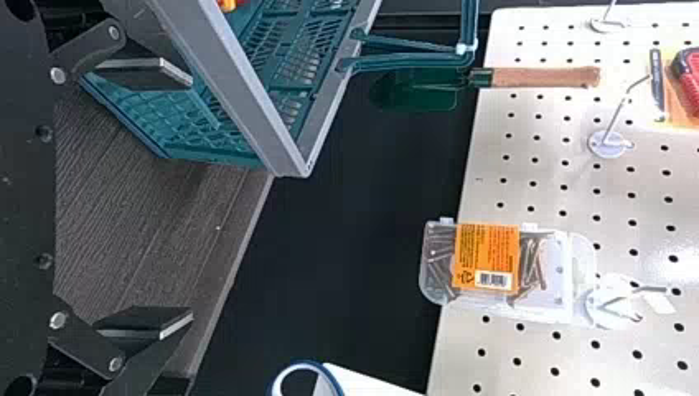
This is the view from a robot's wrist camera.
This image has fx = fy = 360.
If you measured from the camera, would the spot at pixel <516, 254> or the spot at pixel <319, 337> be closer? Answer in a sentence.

Checking the spot at pixel <516, 254> against the spot at pixel <319, 337>, the one with less depth is the spot at pixel <516, 254>.

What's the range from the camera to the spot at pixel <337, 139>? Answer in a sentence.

The spot at pixel <337, 139> appears at a camera distance of 506 millimetres.

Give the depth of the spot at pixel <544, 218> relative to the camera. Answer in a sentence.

The spot at pixel <544, 218> appears at a camera distance of 353 millimetres.

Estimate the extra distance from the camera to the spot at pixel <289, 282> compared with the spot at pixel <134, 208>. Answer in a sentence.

In this image, the spot at pixel <289, 282> is behind the spot at pixel <134, 208> by roughly 108 millimetres.

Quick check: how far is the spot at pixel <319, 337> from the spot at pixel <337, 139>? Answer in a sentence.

The spot at pixel <337, 139> lies at a distance from the spot at pixel <319, 337> of about 261 millimetres.

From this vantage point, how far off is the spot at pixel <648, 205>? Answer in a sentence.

The camera depth at the spot at pixel <648, 205> is 336 millimetres.

